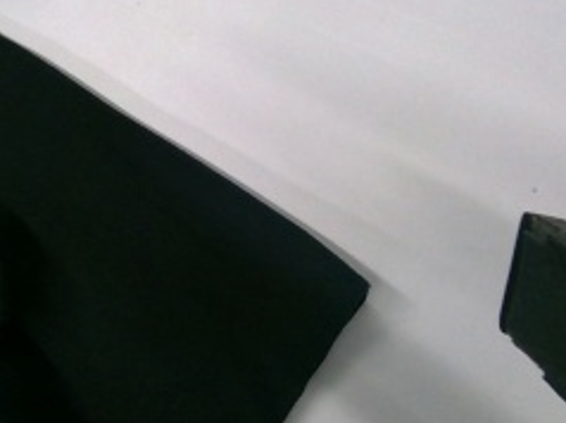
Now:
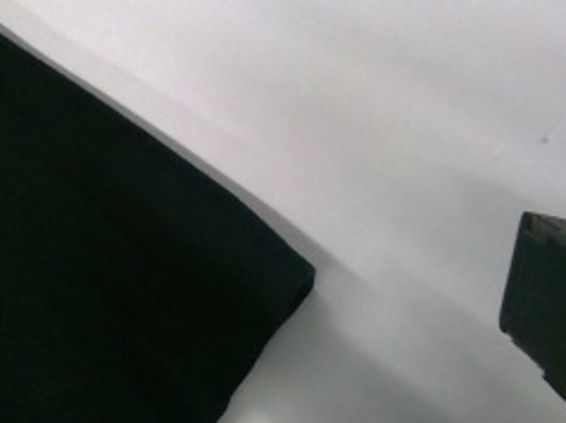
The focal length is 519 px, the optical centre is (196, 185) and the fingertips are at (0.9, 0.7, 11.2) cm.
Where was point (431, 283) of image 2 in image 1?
[457, 297]
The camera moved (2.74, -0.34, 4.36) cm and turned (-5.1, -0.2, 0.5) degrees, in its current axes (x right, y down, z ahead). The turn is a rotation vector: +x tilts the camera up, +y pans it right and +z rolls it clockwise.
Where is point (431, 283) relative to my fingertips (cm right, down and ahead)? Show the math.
Match in image 1: (457, 297)
Lens distortion: small
Without the rotation = (457, 297) rotated by (5.1, 0.2, -0.5) degrees = (456, 247)
Shift in y = 247 - 283 = -36 px
Pixels from centre = 247 - 185 = 62 px
Depth = (focal length · move down - pixels from centre · move ahead) / shift = (519 · (-0.34) - 62 · 4.36) / (-36) = (-176.46 - 270.32) / (-36) = -446.78 / (-36) = 12.4 cm
Right of the camera = (x - centre x) · depth / focal length = (431 - 196) · 12.4 / 519 = 5.6 cm
Down from the camera = (y - centre y) · depth / focal length = (283 - 185) · 12.4 / 519 = 2.3 cm
Offset = (right, down, depth) - fingertips = (5.6, 2.3, 12.4) - (0.9, 0.7, 11.2) = (4.7, 1.6, 1.2) cm
If I closed now, would that point be between the fingertips? no
